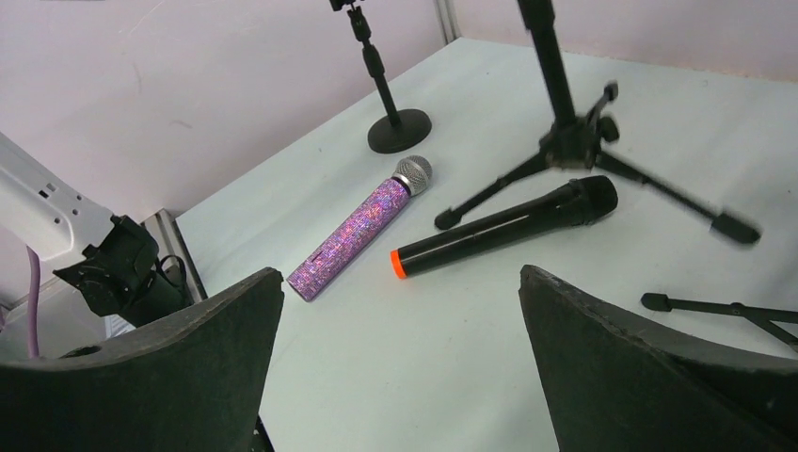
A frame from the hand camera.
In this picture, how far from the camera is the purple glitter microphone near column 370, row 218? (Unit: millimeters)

Somewhere near 497mm.

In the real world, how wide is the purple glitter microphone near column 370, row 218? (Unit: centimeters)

Around 3.8cm, I'd say.

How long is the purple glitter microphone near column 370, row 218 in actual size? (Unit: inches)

Approximately 9.1in.

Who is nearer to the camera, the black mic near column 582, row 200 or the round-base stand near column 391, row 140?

Going with the black mic.

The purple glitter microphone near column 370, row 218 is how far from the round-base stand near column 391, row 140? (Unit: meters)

Best guess: 0.204m.

